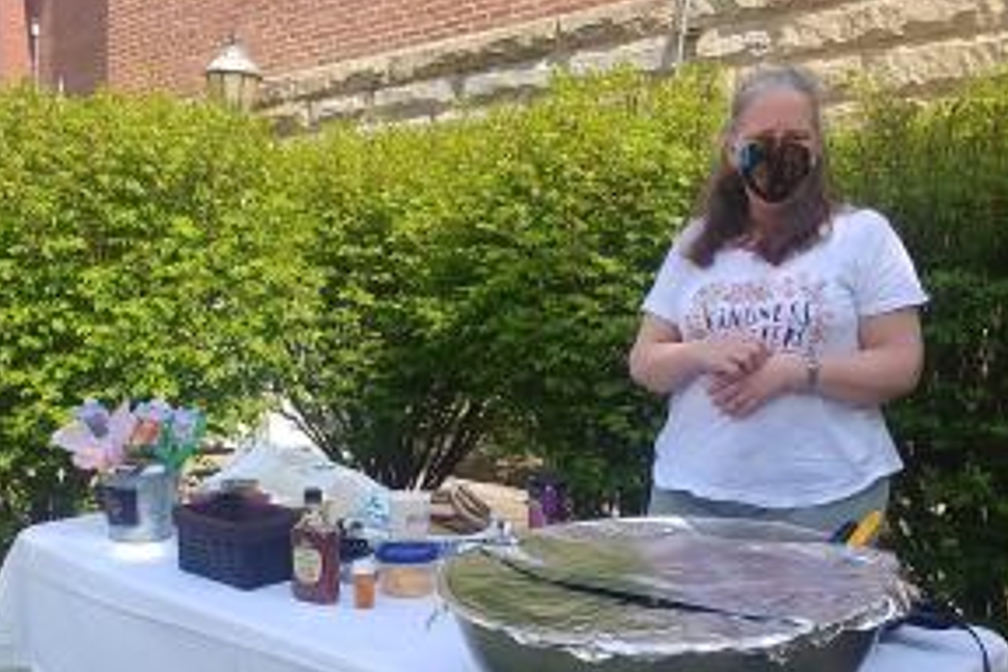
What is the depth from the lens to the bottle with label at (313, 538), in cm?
258.0
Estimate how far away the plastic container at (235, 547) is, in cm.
272.1
